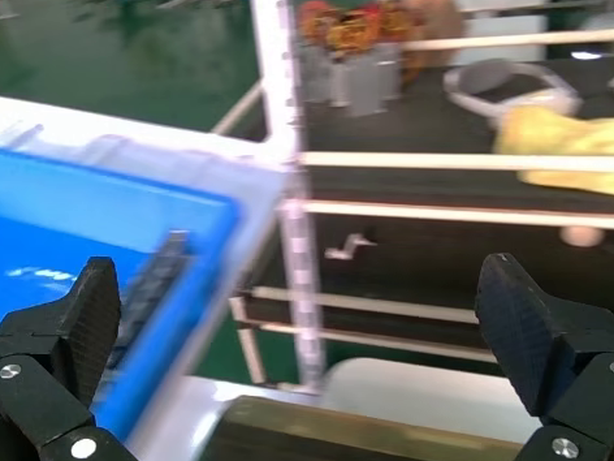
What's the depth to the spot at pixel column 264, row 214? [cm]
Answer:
54.4 cm.
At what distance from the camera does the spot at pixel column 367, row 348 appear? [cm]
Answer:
137.9 cm.
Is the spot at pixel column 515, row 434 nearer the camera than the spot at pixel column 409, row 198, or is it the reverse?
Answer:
The spot at pixel column 515, row 434.
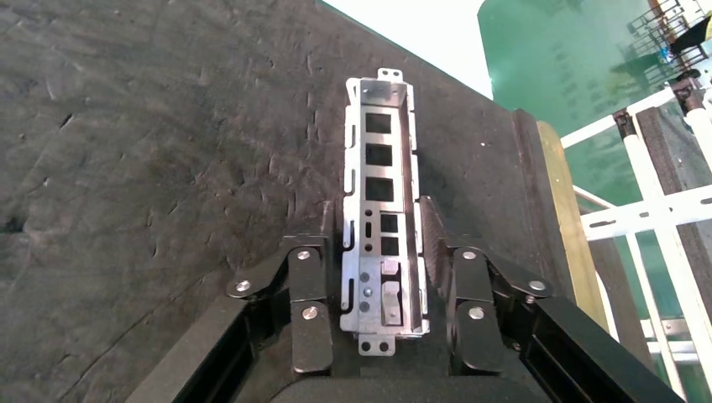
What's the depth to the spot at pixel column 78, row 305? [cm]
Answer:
11.3 cm.
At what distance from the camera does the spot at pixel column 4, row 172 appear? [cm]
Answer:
11.5 cm.
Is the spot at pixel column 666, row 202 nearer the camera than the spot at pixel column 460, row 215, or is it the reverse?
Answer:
The spot at pixel column 460, row 215.
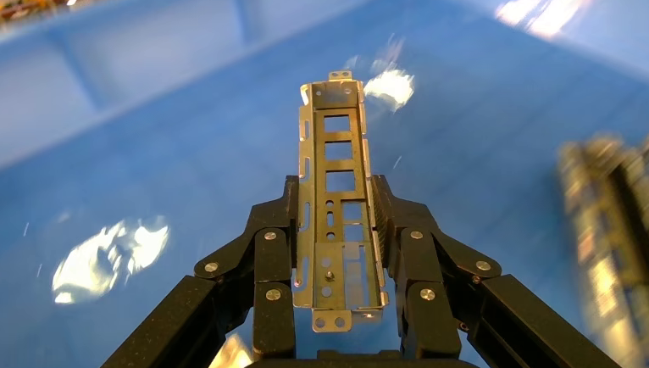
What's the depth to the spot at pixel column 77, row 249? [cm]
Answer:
20.0 cm.
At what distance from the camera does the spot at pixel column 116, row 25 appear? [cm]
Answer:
23.4 cm.
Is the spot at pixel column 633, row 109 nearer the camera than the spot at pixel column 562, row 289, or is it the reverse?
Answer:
The spot at pixel column 562, row 289.
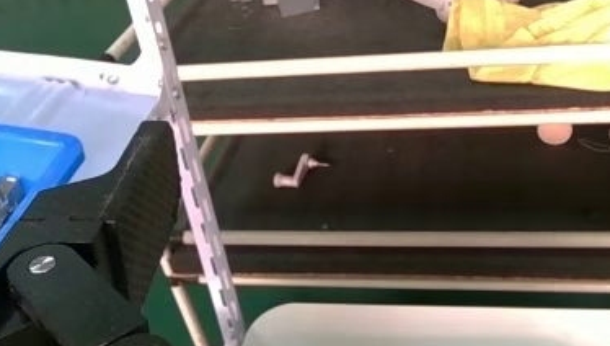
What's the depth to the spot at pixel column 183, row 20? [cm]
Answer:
146.2 cm.
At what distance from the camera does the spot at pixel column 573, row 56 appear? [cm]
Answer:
104.2 cm.
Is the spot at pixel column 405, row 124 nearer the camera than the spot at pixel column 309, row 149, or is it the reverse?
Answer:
The spot at pixel column 405, row 124.
